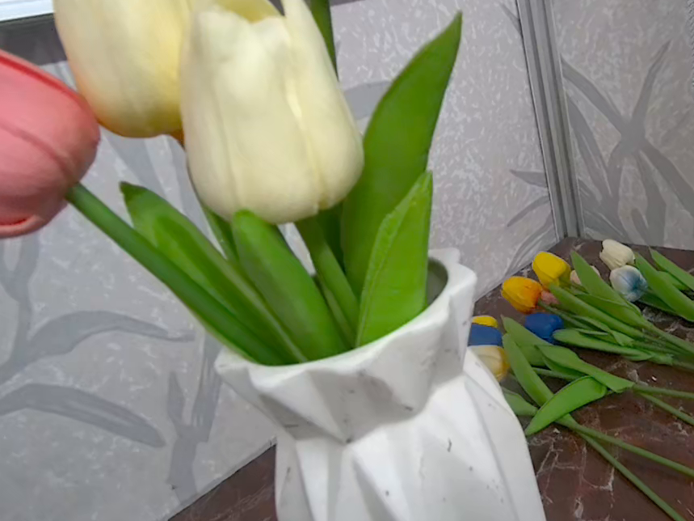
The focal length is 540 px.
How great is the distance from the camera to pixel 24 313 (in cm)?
50.6

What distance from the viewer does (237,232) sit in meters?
0.121

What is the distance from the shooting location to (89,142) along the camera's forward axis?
14.0 cm

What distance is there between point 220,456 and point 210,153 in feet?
1.699

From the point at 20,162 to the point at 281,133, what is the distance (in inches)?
1.97

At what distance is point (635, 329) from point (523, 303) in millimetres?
123

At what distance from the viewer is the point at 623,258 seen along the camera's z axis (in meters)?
0.584

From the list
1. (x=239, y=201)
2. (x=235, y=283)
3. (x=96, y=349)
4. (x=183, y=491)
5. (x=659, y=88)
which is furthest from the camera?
(x=659, y=88)

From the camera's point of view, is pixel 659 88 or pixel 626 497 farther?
pixel 659 88

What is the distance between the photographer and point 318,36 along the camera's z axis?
0.123 metres

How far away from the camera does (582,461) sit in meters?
0.378

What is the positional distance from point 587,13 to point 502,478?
0.698 m

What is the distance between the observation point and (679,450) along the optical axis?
13.66 inches

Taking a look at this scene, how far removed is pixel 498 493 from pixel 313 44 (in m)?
0.117

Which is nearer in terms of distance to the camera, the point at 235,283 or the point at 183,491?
the point at 235,283

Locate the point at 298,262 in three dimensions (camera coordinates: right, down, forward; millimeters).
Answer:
(-9, 1, 129)

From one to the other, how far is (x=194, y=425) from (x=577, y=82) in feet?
2.039

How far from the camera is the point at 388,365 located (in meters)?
0.127

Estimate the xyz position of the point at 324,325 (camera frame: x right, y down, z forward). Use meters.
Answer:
(-0.004, 0.015, 0.136)

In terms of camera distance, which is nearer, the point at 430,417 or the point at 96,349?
the point at 430,417

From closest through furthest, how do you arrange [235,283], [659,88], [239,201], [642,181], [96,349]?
1. [239,201]
2. [235,283]
3. [96,349]
4. [659,88]
5. [642,181]

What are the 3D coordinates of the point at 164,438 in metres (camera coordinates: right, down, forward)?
(-0.162, 0.159, 0.559)

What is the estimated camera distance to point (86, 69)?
0.451 feet
